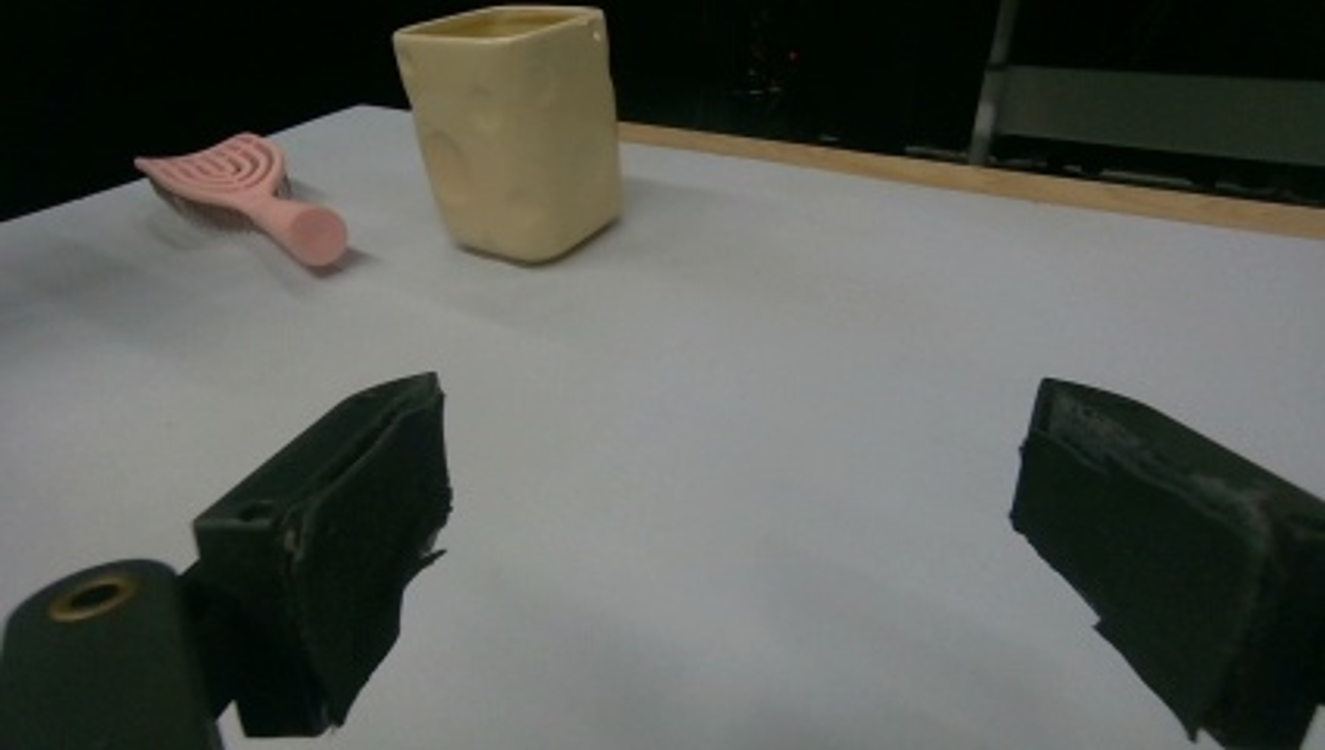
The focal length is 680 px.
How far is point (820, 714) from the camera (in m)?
0.161
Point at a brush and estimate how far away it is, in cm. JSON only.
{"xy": [248, 189], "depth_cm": 40.7}
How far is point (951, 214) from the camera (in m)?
0.373
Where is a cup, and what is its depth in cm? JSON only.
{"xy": [510, 132], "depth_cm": 30.8}
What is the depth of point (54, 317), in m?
0.351
